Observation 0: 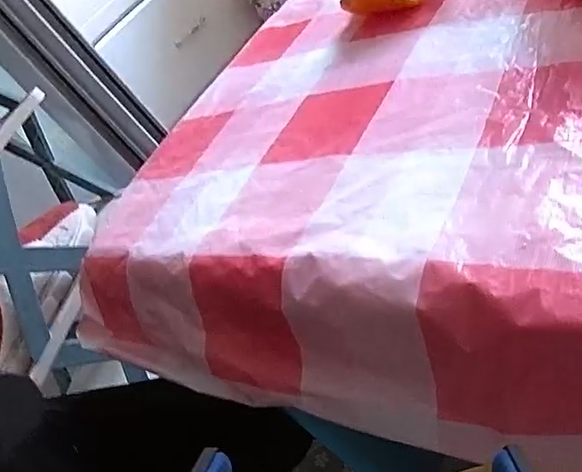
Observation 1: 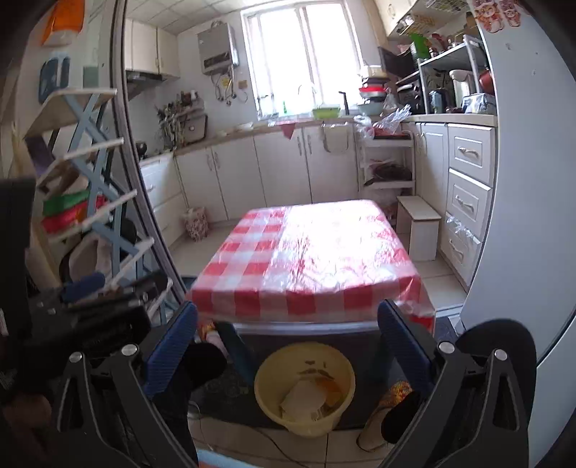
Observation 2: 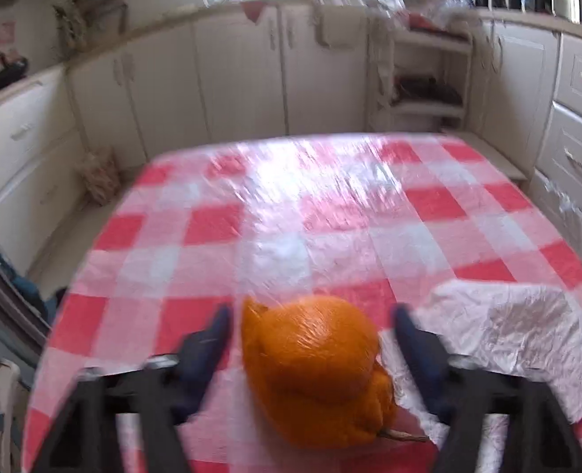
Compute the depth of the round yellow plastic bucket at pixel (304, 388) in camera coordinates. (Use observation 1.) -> 520 millimeters.
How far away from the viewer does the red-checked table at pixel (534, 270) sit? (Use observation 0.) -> 131 millimeters.
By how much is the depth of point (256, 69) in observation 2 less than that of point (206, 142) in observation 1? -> 579 millimeters.
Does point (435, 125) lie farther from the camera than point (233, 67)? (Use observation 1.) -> No.
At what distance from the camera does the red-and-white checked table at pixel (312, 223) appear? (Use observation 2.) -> 233 millimeters.
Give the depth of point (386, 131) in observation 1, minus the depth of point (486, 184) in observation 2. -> 935 millimeters.
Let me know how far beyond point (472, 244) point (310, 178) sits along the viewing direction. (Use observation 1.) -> 931 millimeters.
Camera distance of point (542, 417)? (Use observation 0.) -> 132 millimeters.
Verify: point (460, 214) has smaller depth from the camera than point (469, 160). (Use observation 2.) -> Yes.
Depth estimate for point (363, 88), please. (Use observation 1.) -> 1414 millimeters.
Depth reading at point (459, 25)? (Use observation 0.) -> 255 millimeters.
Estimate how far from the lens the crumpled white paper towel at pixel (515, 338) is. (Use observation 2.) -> 123 millimeters.
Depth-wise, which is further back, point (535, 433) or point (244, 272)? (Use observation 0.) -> Point (244, 272).
